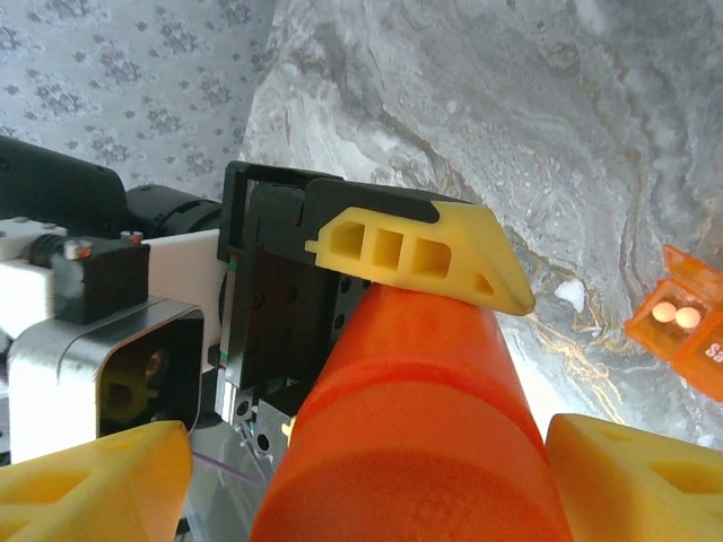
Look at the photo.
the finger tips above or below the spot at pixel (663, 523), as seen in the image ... above
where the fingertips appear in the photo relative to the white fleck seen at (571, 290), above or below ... below
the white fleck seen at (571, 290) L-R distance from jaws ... right 0.137 m
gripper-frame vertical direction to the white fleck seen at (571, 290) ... down
